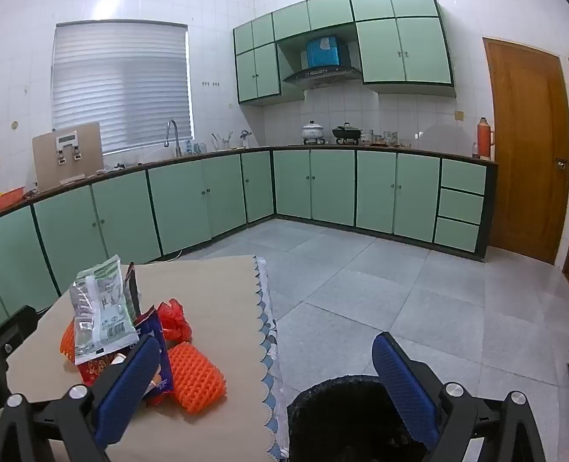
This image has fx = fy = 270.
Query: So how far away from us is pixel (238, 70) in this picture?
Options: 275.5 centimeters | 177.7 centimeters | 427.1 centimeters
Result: 275.5 centimeters
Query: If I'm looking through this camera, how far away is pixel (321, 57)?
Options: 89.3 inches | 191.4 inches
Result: 89.3 inches
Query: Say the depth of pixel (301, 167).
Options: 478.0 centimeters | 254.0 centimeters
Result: 254.0 centimeters
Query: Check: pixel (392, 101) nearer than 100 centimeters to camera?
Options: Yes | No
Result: No
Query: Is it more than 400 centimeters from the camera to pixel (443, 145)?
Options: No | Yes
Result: No
